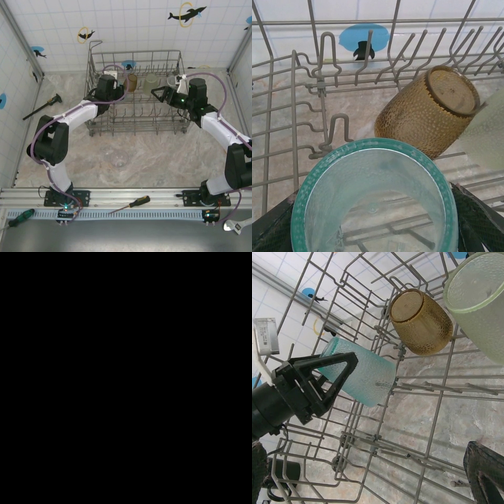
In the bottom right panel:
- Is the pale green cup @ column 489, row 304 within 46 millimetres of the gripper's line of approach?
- No
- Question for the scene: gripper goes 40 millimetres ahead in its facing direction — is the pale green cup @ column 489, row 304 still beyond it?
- Yes
